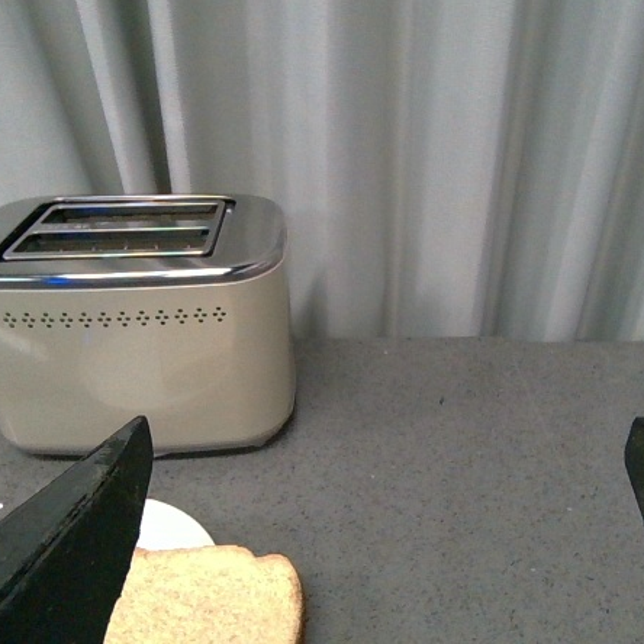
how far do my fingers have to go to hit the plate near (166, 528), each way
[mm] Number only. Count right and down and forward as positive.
-126, +277, +200

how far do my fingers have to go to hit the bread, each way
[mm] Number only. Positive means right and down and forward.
-76, +259, +138

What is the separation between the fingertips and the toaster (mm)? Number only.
343

